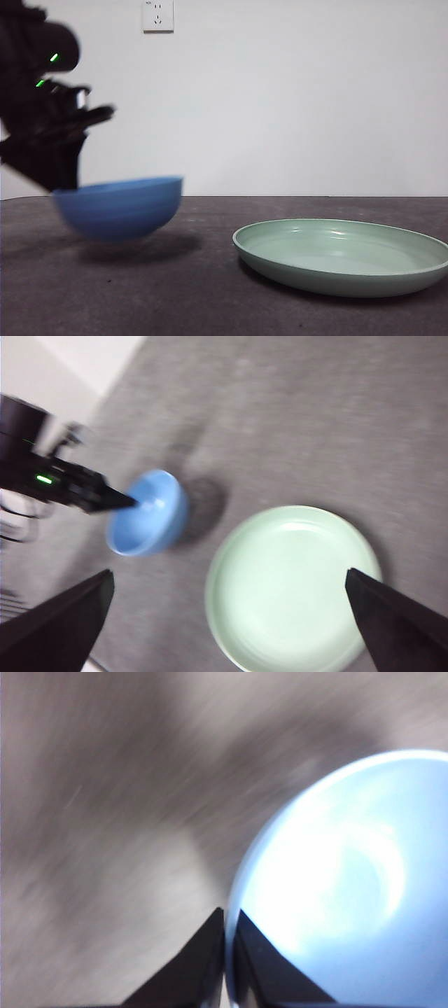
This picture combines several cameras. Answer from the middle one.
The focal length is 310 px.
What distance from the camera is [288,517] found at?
0.40 meters

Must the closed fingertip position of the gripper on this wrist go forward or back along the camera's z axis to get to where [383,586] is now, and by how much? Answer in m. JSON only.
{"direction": "back", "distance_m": 0.019}

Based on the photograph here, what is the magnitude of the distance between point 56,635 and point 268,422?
46.9cm

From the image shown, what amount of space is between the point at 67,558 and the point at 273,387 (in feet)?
1.64

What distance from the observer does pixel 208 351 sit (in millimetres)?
696

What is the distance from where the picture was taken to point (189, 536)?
48.7cm

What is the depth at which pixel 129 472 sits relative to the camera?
0.64 m

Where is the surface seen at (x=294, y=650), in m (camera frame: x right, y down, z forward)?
(0.070, 0.159, 0.343)

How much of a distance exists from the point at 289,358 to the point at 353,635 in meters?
0.45

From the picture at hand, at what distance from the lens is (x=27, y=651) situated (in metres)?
0.08

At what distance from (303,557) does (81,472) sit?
0.31 meters

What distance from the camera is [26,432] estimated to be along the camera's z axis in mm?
374

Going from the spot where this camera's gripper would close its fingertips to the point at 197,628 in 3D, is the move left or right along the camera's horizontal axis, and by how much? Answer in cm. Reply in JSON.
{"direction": "left", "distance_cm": 4.2}

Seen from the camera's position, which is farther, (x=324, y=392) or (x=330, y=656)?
(x=324, y=392)

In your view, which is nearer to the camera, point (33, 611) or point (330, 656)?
point (33, 611)

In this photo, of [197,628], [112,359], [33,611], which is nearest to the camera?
[33,611]

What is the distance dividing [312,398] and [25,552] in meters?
0.67

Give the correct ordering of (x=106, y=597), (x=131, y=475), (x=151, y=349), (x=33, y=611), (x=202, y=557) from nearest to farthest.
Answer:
(x=33, y=611) < (x=106, y=597) < (x=202, y=557) < (x=131, y=475) < (x=151, y=349)

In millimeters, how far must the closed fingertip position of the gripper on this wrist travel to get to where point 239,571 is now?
295

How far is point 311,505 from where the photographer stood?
1.350 feet

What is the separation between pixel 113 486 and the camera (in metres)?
0.65

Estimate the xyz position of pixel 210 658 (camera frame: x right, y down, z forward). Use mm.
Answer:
(-23, 190, 387)

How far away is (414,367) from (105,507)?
1.527ft

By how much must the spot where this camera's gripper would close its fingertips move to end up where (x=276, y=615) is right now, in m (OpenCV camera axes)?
(0.054, 0.100, 0.245)

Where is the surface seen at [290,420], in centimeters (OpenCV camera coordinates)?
(9.4, -13.0, 49.2)

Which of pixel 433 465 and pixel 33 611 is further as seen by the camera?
pixel 433 465

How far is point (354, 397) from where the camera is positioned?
0.45m
